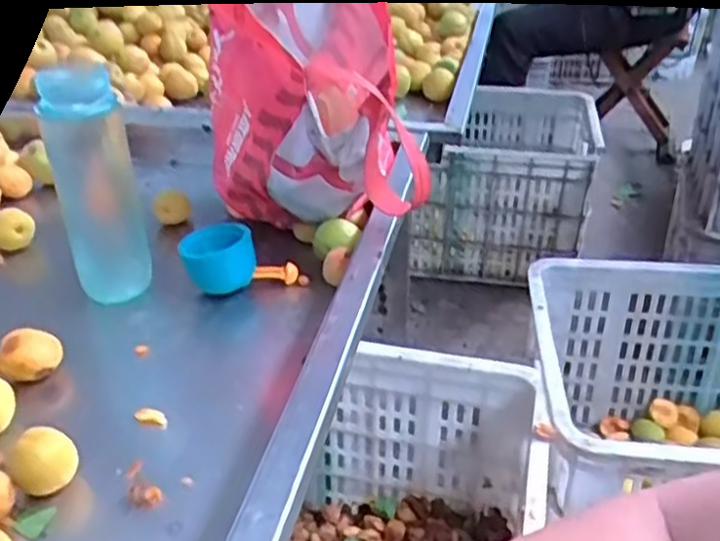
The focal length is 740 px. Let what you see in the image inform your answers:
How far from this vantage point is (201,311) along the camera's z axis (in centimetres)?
64.3

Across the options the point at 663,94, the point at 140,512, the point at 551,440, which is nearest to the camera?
the point at 140,512

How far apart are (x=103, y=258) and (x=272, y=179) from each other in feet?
0.531

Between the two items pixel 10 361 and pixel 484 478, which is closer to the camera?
pixel 10 361

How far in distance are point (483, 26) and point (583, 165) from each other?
451 millimetres

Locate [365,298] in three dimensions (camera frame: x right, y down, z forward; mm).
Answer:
(4, 21, 564)

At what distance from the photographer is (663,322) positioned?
0.913 meters

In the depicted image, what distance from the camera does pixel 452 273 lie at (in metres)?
1.317

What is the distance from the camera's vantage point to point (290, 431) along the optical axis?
1.458 ft

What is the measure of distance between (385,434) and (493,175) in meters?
0.513

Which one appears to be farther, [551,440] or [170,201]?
[170,201]

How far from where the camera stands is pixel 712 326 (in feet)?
3.006

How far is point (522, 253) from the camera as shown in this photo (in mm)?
1251

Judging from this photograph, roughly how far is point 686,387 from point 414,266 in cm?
52.0

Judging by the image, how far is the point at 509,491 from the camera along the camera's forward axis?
2.694ft

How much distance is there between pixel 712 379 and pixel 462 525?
387 mm

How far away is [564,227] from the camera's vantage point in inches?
47.79

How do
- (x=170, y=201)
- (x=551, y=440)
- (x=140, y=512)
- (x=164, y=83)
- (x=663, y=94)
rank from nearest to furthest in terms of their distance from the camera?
(x=140, y=512)
(x=551, y=440)
(x=170, y=201)
(x=164, y=83)
(x=663, y=94)

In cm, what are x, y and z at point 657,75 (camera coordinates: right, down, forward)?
(58.0, -38.0, 143.8)

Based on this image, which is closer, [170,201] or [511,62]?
[170,201]

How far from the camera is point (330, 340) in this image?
510 mm

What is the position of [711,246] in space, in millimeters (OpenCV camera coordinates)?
(447, -30, 938)

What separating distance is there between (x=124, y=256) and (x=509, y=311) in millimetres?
735
